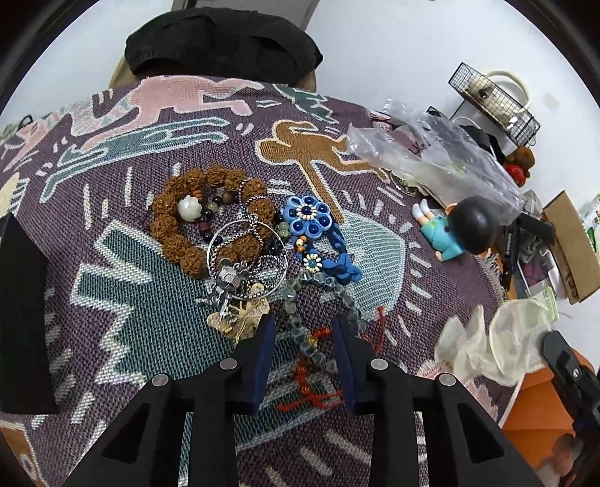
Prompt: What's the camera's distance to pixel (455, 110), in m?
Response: 0.52

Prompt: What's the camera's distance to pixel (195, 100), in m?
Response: 0.25

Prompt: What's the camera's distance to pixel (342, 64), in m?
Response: 0.84

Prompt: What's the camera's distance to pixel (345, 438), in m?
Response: 0.11

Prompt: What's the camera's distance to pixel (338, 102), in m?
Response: 0.36

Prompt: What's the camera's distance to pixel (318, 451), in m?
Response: 0.10

